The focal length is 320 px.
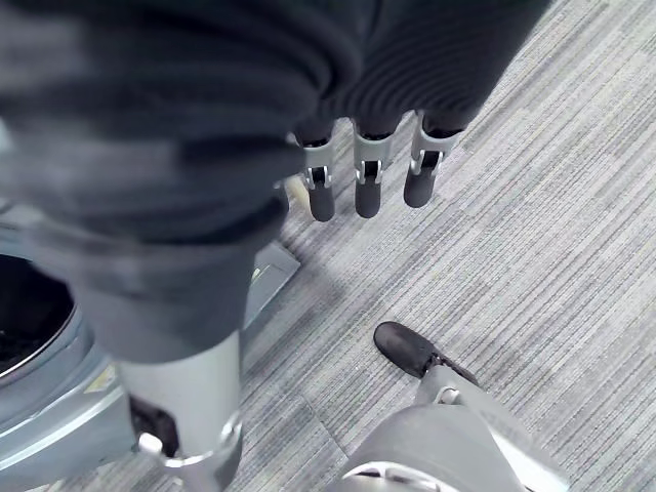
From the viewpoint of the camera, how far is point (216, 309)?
66 millimetres

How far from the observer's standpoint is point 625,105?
0.573 metres

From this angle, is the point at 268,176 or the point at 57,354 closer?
the point at 268,176

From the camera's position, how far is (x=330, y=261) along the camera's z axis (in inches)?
25.03

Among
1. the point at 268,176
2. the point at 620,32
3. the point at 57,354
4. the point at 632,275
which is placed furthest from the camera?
the point at 620,32

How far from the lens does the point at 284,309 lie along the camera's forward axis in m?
0.636

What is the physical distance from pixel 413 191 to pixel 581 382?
0.545 meters

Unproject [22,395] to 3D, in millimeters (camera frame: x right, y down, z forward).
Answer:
(-356, 163, 394)

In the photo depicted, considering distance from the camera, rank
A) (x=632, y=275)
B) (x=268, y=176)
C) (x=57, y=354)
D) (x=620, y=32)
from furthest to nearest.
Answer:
(x=620, y=32) > (x=632, y=275) > (x=57, y=354) > (x=268, y=176)

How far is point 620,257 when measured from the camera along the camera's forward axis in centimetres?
52.9

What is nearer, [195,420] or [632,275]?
[195,420]

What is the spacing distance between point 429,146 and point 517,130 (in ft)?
2.027

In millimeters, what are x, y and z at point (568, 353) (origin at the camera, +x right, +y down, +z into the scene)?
(408, 146, 517)

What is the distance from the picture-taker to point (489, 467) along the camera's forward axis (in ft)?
0.686

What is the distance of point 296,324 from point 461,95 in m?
0.565

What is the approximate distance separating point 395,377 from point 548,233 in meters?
0.364

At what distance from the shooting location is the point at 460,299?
56.4 cm

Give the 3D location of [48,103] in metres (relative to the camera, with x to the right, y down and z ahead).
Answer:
(-0.035, -0.021, 0.043)

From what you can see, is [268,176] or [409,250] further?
[409,250]

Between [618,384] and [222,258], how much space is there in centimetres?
68.2

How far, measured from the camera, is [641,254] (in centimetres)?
52.3

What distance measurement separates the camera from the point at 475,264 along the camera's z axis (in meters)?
0.573

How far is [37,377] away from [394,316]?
1.707ft
